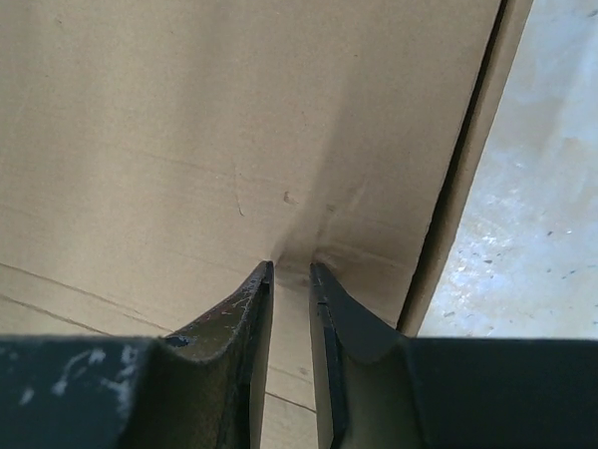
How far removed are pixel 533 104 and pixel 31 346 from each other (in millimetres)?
191

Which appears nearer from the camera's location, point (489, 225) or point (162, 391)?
point (162, 391)

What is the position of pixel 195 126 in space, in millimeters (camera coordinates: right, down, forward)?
(-40, -38, 152)

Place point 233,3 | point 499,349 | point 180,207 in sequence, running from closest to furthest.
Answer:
point 499,349, point 233,3, point 180,207

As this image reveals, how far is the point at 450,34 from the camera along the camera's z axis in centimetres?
13.0

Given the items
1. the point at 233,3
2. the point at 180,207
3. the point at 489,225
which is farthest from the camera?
the point at 489,225

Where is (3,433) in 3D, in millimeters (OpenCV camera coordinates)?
(-22, 16, 29)

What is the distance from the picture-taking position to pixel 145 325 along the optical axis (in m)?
0.181

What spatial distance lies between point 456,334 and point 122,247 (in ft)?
0.553

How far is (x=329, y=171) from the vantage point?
14.5 centimetres

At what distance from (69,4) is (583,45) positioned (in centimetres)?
20.6

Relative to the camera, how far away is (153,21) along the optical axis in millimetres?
146

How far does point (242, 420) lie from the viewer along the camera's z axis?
0.080 metres

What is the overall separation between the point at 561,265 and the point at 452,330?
0.059 metres

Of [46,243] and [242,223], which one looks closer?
[242,223]

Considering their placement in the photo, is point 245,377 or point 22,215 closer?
point 245,377

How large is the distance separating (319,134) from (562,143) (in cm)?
10.9

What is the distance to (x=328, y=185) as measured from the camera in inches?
5.76

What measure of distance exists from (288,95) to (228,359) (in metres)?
0.105

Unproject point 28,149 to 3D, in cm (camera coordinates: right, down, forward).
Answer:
(-11.9, -3.3, 16.9)

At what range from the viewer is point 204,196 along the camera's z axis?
157mm

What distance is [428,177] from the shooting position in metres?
0.140

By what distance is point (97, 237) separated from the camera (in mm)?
172
